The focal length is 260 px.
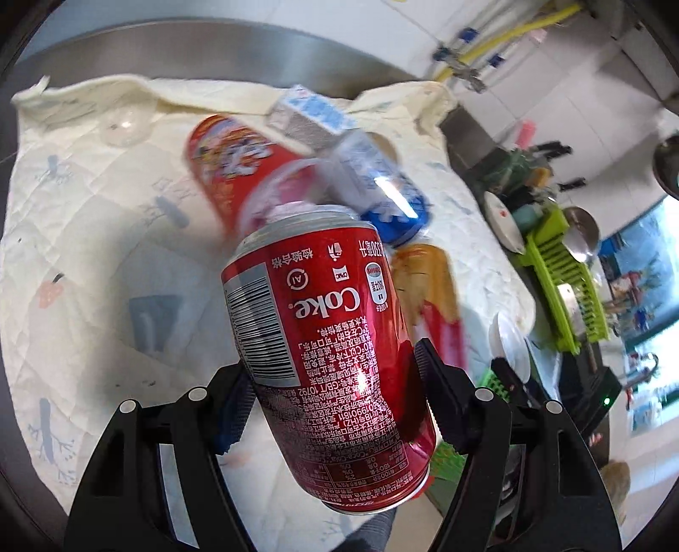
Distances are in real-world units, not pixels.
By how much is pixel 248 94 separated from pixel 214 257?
0.773 feet

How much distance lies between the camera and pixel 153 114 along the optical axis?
0.650 ft

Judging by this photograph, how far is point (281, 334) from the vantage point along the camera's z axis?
0.257 ft

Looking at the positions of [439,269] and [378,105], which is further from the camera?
[378,105]

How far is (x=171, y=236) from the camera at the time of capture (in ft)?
0.568

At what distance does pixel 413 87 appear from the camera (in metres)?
0.421

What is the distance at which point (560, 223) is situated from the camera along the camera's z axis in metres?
0.475

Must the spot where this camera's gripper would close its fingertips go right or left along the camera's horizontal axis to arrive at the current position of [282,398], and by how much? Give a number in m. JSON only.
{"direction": "left", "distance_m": 0.019}

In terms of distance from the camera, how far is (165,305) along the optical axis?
0.500 ft

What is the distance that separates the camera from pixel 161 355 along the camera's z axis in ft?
0.452

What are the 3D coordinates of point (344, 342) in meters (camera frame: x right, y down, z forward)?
(0.001, 0.021, 0.078)

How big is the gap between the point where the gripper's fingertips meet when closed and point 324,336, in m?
0.056

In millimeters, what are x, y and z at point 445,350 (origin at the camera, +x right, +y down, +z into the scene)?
(79, 58, 182)

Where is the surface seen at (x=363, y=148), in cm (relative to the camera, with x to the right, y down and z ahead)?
(1.8, -10.2, 19.6)

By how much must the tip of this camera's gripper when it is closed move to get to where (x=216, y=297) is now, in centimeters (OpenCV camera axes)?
(-9.2, -1.8, 4.6)

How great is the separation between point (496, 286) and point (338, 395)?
1.440ft

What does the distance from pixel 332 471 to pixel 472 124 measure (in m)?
0.841

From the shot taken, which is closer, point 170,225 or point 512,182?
point 170,225

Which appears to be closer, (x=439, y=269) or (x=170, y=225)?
(x=170, y=225)

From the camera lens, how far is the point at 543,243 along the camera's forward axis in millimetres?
534

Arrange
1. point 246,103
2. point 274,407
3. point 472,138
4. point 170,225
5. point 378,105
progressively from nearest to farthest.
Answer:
point 274,407, point 170,225, point 246,103, point 378,105, point 472,138

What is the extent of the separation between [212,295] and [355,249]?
0.137 meters

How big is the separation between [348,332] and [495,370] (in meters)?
0.222

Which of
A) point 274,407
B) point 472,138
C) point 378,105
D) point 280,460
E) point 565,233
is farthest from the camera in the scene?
point 472,138

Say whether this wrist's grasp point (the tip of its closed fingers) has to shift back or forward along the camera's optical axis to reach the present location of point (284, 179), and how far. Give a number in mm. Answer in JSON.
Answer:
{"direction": "forward", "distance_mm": 27}

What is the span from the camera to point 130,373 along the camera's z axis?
0.119 meters

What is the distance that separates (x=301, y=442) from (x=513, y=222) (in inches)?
30.22
